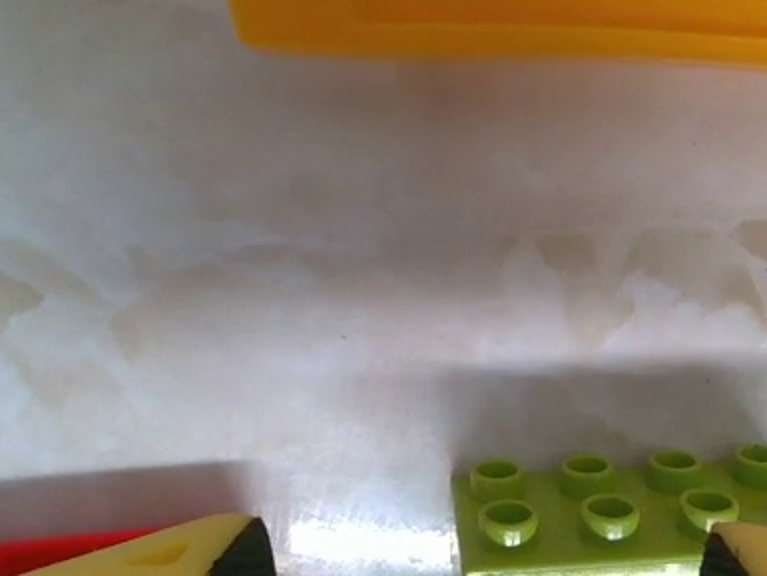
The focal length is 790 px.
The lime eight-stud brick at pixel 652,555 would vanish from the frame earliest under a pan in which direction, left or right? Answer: Left
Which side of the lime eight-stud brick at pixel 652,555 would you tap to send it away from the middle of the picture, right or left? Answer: Left
